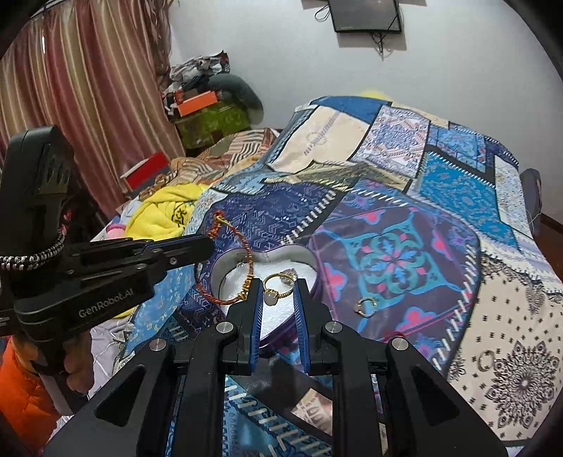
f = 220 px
### Taking 0.039m as the threshold, is point column 163, row 354 beyond it from the camera? (yes/no)
Yes

### What is the depth value of point column 193, row 149? Give it in m. Leave out the unit.
1.63

### How far is point column 244, row 90 from me, looking through this camera? Give it in m. Leave out the unit.
1.35

### Is the distance from the camera to point column 424, row 295 smaller than the distance from the camera to point column 242, row 63? (yes/no)
Yes

### In terms of distance to the camera, which is greater: point column 209, row 95 or point column 210, row 309?
point column 209, row 95

